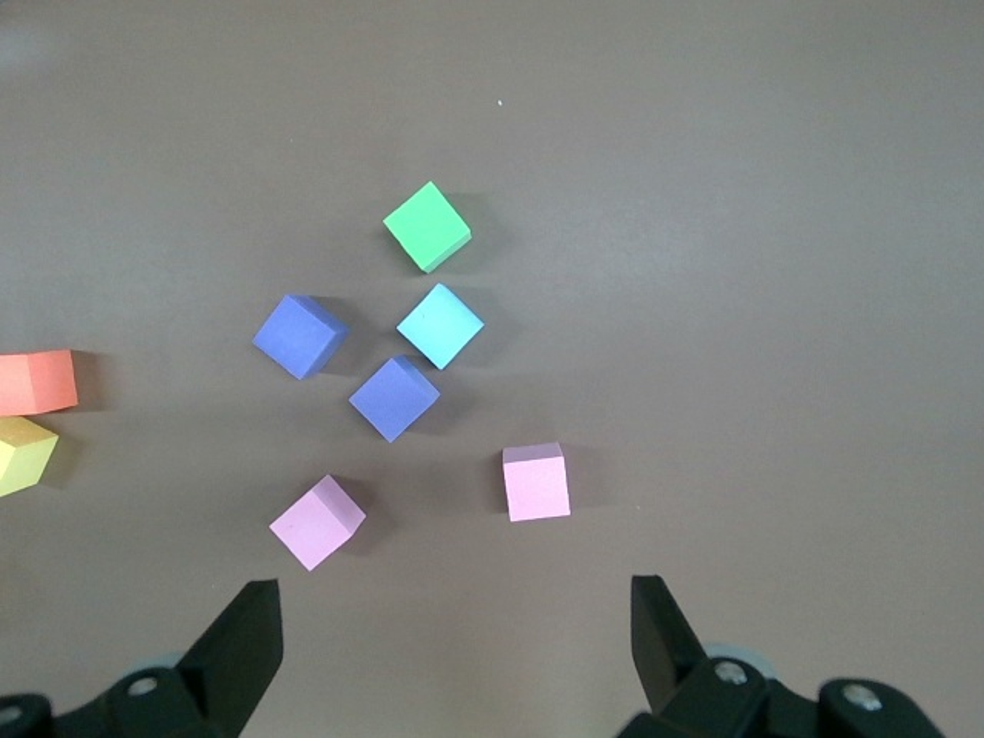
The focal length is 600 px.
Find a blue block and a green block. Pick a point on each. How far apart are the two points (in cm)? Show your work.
Blue block: at (302, 334), depth ≈ 57.9 cm
Green block: at (425, 223), depth ≈ 56.1 cm
Offset in the image plane ≈ 16.0 cm
Depth offset = 57.9 - 56.1 = 1.8 cm
Total distance = sqrt(offset in the image plane^2 + depth offset^2) = sqrt(16.0^2 + 1.8^2) = 16.1 cm
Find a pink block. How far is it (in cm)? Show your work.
Pixel: (323, 518)
Edge pixels: (289, 549), (348, 497)
Apparent size = sqrt((348 - 289)^2 + (549 - 497)^2) = 79 px
Physical size ≈ 7.6 cm
Distance = focal length * physical size / apparent size = 600 * 7.6 / 79 = 57.7 cm
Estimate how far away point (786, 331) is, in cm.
61.9
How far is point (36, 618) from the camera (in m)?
0.678
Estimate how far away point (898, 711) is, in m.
0.092
